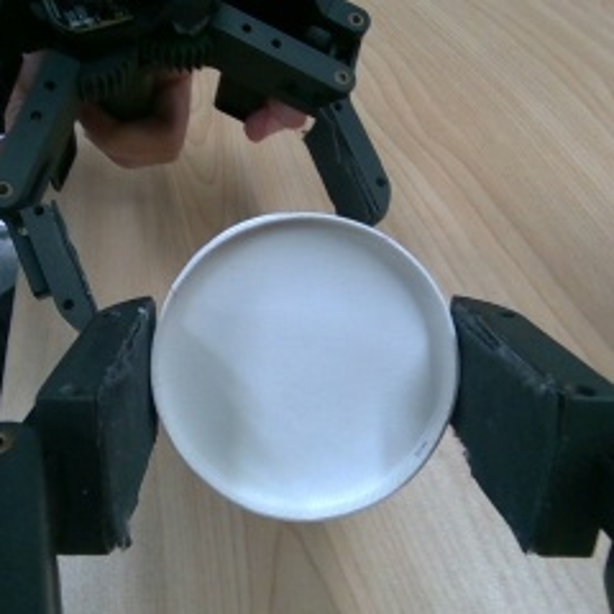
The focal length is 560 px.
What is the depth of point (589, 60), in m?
0.334
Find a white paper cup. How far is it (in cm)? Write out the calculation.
Position in the image: (303, 351)
Opposite edges: (304, 213), (304, 520)
Apparent size = 520 − 213 = 307 px
Physical size ≈ 5.0 cm
Distance from the camera = focal length × physical size ÷ apparent size = 560 × 5.0 ÷ 307 = 9.1 cm
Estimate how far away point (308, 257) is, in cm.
9.3
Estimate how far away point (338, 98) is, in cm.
17.2
